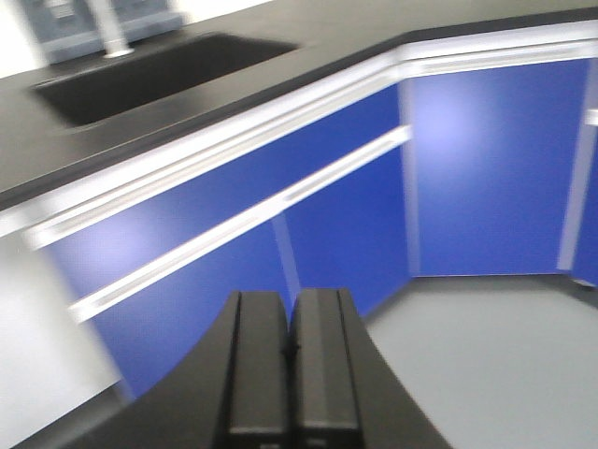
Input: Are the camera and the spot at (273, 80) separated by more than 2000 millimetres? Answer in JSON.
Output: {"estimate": false}
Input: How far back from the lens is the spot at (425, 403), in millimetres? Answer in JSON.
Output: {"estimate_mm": 1159}
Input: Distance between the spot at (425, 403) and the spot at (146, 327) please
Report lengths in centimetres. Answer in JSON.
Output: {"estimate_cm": 72.8}
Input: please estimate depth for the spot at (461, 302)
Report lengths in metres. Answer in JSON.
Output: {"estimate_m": 1.392}
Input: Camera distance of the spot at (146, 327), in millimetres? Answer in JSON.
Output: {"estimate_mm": 854}
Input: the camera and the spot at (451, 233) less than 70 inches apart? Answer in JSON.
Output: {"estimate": true}
